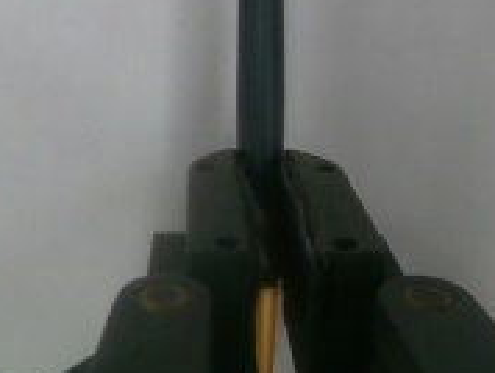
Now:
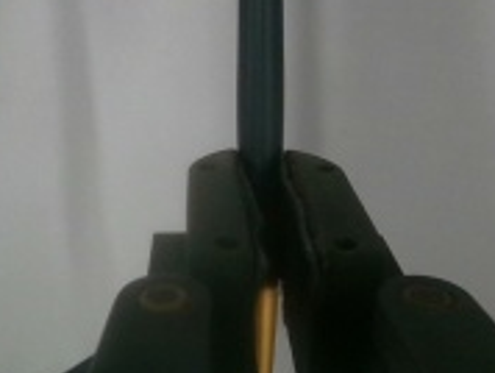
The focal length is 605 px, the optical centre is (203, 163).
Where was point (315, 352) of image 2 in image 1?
on the gripper
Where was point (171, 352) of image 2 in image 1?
on the gripper
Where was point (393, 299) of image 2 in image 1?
on the gripper
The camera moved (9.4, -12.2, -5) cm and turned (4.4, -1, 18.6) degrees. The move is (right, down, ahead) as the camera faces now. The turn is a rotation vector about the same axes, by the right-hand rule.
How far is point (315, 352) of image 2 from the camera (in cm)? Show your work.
In image 1: it moves with the camera, so can't triangulate
Estimated depth: about 7.7 cm
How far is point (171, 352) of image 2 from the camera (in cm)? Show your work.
In image 1: it moves with the camera, so can't triangulate
Estimated depth: about 6.1 cm
